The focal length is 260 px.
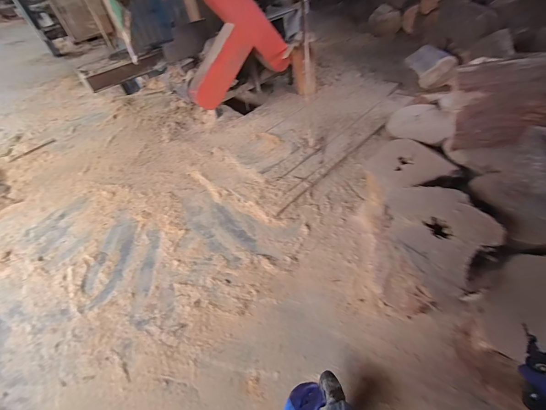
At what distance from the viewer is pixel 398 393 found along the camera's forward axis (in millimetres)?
1243

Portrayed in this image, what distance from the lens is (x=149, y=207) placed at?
218.4 centimetres

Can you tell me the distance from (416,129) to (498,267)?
115.5 cm

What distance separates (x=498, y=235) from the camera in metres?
1.049

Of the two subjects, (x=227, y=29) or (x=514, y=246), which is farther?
(x=227, y=29)

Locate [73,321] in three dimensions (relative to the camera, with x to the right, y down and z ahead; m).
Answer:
(-1.226, 0.718, 1.626)

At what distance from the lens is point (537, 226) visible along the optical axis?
1.095 metres

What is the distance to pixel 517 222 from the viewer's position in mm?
1182

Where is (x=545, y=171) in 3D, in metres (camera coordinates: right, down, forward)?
(1.039, -0.127, 1.008)

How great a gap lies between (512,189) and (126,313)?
6.897 feet

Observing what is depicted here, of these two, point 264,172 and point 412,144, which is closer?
point 412,144

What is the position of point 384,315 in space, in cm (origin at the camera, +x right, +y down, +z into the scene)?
(61.3, 61.1, 145.7)

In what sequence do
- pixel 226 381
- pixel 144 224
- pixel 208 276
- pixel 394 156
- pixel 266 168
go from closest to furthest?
1. pixel 226 381
2. pixel 394 156
3. pixel 208 276
4. pixel 144 224
5. pixel 266 168

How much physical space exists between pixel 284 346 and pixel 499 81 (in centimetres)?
166.8

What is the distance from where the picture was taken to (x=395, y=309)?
145.3 cm

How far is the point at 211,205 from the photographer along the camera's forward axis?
2.196 metres

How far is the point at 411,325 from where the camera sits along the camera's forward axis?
1.401m

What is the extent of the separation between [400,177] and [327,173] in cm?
86.4

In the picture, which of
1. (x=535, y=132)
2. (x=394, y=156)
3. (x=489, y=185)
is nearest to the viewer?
(x=535, y=132)

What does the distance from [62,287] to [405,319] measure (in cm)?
217.3

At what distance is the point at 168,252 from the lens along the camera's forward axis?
1.889 meters

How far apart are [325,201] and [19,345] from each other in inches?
85.09

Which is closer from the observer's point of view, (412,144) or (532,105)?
(532,105)
